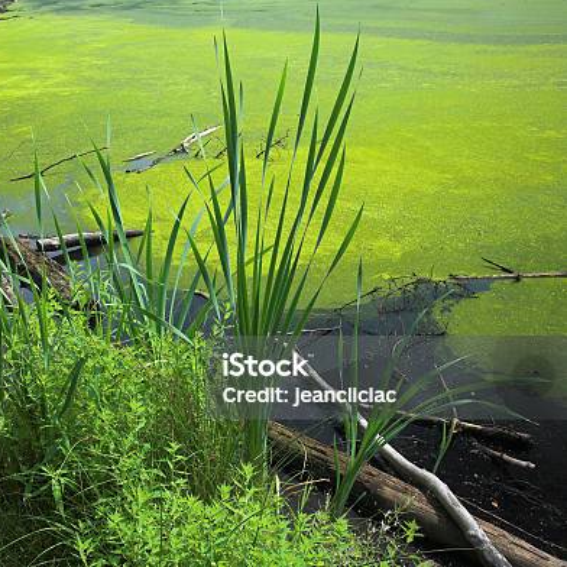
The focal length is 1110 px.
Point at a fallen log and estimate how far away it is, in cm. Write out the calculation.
Location: (469, 428)
Opposite edges: (360, 405), (533, 441)
Span in the image = √((533 - 360)² + (441 - 405)²) = 177 px
Actual span ≈ 78.5 cm
Depth = focal length · actual span / span in the image = 1110 · 78.5 / 177 = 492.3 cm
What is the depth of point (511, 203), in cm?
674.1
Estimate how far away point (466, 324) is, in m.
5.564
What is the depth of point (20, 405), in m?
4.177
